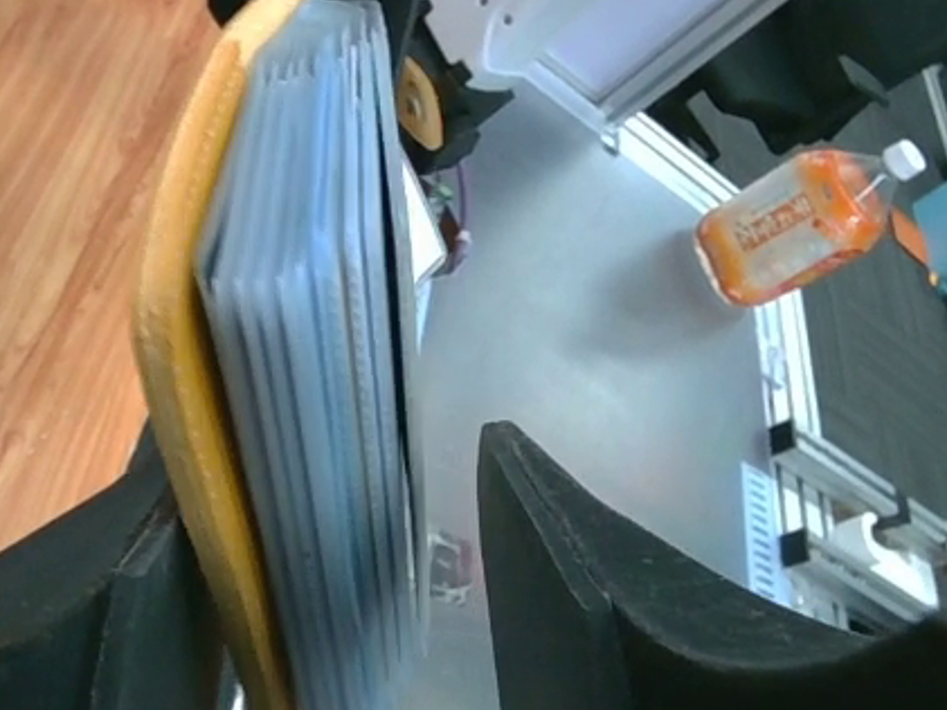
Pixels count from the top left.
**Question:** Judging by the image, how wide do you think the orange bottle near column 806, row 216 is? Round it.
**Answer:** about 10 centimetres

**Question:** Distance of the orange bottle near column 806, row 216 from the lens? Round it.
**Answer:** about 85 centimetres

